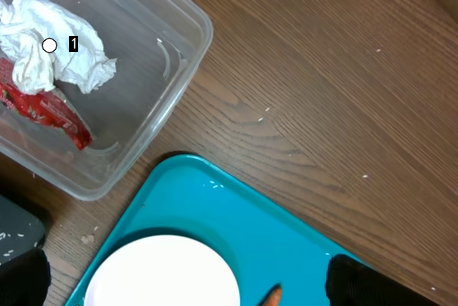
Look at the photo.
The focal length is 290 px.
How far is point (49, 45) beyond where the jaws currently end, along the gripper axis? 0.23 meters
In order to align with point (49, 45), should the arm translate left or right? left
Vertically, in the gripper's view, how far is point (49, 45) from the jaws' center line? up: 0.05 meters
